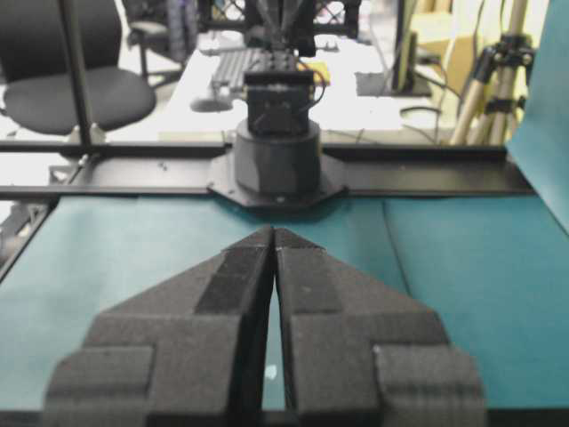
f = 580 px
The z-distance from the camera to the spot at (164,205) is 29.8 inches.
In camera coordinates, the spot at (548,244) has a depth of 26.9 inches.
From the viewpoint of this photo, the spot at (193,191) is 30.7 inches away.
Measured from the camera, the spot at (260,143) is 27.2 inches away.
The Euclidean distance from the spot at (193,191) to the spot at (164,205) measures 1.8 inches.
